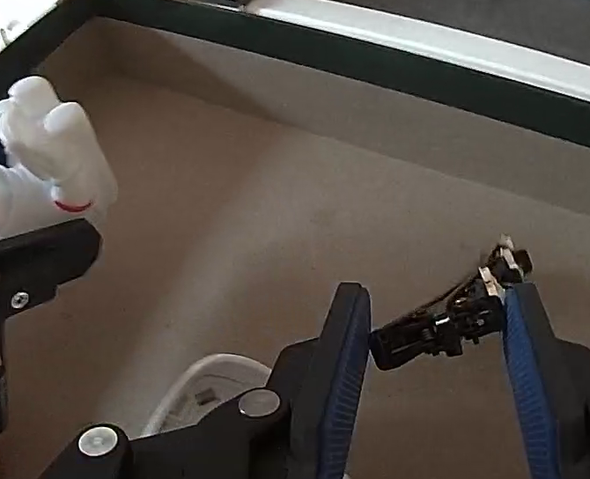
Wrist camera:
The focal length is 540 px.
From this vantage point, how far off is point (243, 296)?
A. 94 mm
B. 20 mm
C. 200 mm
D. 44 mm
C
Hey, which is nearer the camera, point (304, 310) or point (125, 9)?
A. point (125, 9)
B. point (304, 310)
B
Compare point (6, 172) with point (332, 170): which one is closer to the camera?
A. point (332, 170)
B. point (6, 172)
B
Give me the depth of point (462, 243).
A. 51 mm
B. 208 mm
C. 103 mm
B
